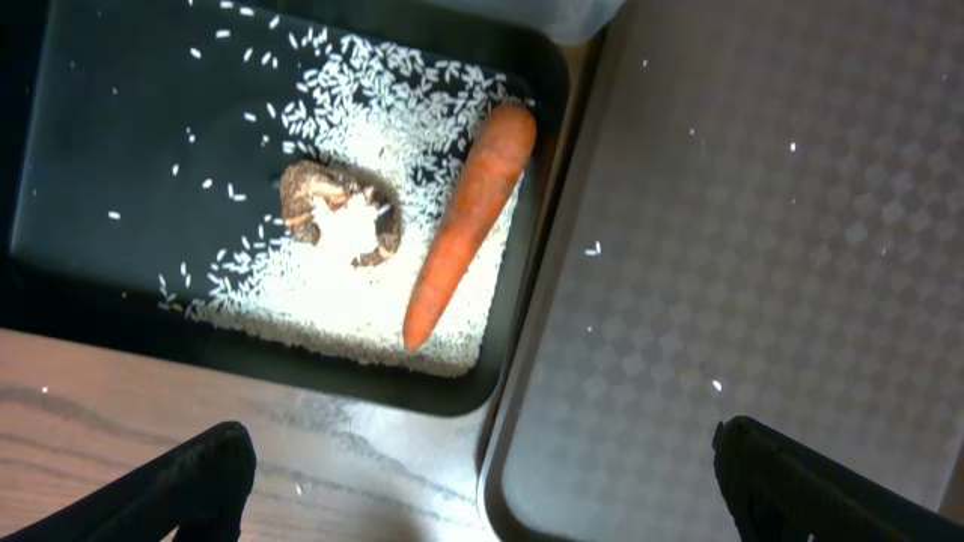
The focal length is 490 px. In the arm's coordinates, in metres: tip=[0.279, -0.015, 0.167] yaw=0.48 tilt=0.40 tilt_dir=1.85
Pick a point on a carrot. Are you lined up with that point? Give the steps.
Carrot: at (500, 151)
Where the gripper would land: (456, 313)
Gap right in the picture: about 0.020 m
Gap up in the picture: about 0.081 m
Picture right, in the arm's axes = (cos(yaw), sin(yaw)) = (cos(0.48), sin(0.48)) = (0.887, 0.462)
Picture up, in the arm's axes = (-sin(yaw), cos(yaw)) = (-0.462, 0.887)
Move = gap right * picture right + gap up * picture up = 0.020 * (0.887, 0.462) + 0.081 * (-0.462, 0.887) = (-0.020, 0.081) m
Goal = tip + move = (0.279, -0.015) + (-0.020, 0.081) = (0.259, 0.066) m
Length of the move = sqrt((-0.020)^2 + 0.081^2) = 0.083 m
Lined up (within 0.02 m)? 0.083 >= 0.02, so no
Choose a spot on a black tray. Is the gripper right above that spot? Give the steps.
Black tray: at (65, 303)
Where the gripper would land: (456, 313)
Gap right in the picture: about -0.204 m
Gap up in the picture: about 0.005 m
Picture right, in the arm's axes = (cos(yaw), sin(yaw)) = (cos(0.48), sin(0.48)) = (0.887, 0.462)
Picture up, in the arm's axes = (-sin(yaw), cos(yaw)) = (-0.462, 0.887)
Move = gap right * picture right + gap up * picture up = -0.204 * (0.887, 0.462) + 0.005 * (-0.462, 0.887) = (-0.183, -0.090) m
Goal = tip + move = (0.279, -0.015) + (-0.183, -0.090) = (0.096, -0.105) m
Length of the move = sqrt((-0.183)^2 + (-0.090)^2) = 0.204 m
Lined up (within 0.02 m)? 0.204 >= 0.02, so no
